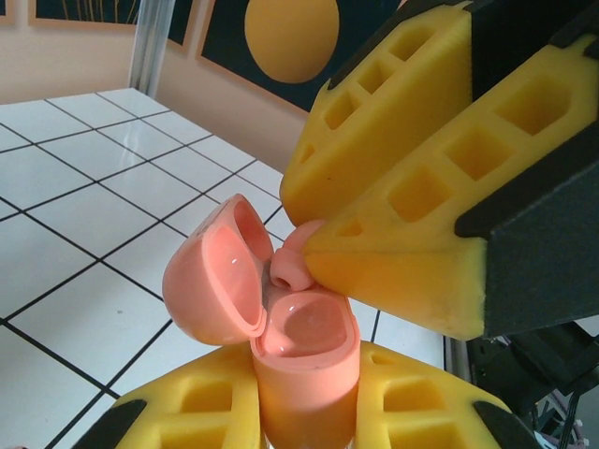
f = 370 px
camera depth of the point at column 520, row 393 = 42.1 cm
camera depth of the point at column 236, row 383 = 6.9 cm
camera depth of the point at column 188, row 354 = 33.8 cm
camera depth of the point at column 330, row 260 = 7.8 cm
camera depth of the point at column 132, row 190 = 48.7 cm
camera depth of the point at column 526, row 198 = 5.5 cm
